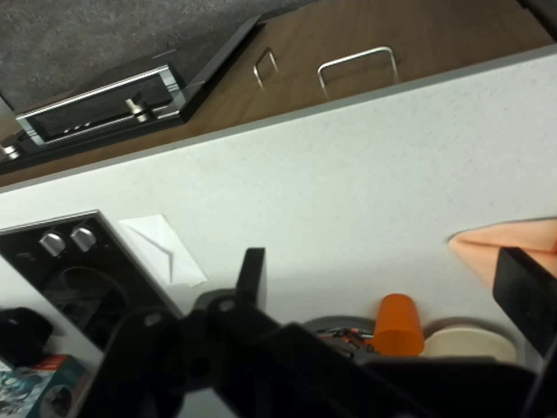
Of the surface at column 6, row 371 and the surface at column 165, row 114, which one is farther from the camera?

the surface at column 6, row 371

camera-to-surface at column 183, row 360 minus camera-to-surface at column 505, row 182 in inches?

approx. -16.4 inches

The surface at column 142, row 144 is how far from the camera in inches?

approx. 29.7 inches

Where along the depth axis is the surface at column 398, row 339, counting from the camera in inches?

approx. 26.4 inches

